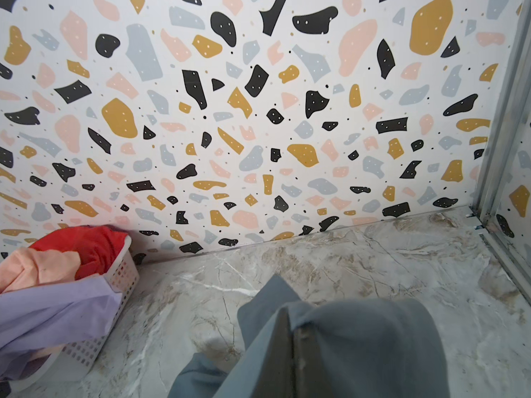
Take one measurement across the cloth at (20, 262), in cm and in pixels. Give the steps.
Actual size ≈ 6.5 cm
Edges: (18, 249), (26, 288)
Size in pixels = √((26 - 18)² + (288 - 249)²) = 40 px
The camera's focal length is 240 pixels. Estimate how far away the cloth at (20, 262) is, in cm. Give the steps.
Distance from the camera = focal length × actual size / size in pixels = 240 × 6.5 / 40 = 39.0 cm
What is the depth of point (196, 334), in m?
0.44
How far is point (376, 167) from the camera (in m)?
0.46
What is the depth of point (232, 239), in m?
0.59
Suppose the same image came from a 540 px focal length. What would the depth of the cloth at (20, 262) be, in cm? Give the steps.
Distance from the camera = focal length × actual size / size in pixels = 540 × 6.5 / 40 = 87.8 cm
